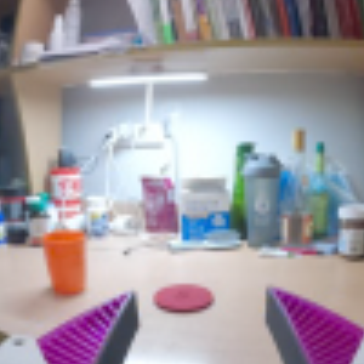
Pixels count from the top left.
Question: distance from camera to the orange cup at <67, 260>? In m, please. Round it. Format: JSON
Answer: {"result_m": 0.46}

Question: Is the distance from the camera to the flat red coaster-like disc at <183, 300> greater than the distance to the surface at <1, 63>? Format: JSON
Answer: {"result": false}

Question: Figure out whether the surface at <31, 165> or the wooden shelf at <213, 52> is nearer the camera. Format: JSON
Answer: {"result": "wooden shelf at <213, 52>"}

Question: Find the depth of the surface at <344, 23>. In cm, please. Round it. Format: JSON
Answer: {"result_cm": 61}

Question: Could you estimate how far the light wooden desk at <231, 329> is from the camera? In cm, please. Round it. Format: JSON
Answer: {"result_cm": 37}

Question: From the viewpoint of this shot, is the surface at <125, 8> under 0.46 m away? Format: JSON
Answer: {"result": false}

